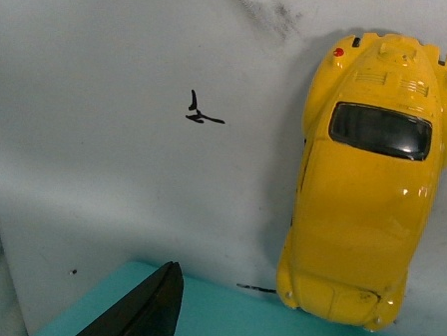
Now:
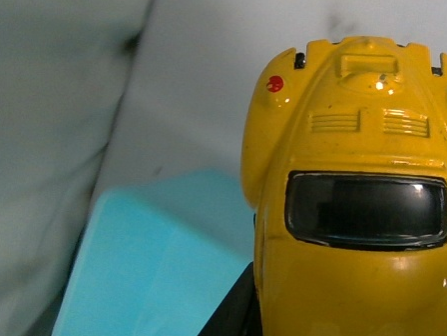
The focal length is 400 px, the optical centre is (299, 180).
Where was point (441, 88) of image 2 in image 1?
moved
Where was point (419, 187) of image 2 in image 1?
moved
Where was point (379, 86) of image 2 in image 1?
moved
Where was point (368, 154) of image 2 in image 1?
moved
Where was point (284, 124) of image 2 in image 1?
moved
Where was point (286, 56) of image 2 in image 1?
moved
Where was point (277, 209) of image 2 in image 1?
moved
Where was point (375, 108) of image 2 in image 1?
moved
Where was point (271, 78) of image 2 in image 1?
moved
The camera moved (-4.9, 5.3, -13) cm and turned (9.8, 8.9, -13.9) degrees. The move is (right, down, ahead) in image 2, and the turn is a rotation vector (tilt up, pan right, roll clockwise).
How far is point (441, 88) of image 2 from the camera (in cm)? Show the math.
Same point in image 1: it moved, so can't triangulate
Estimated depth ~ 7.2 cm
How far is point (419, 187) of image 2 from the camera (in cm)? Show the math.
Same point in image 1: it moved, so can't triangulate
Estimated depth ~ 6.5 cm
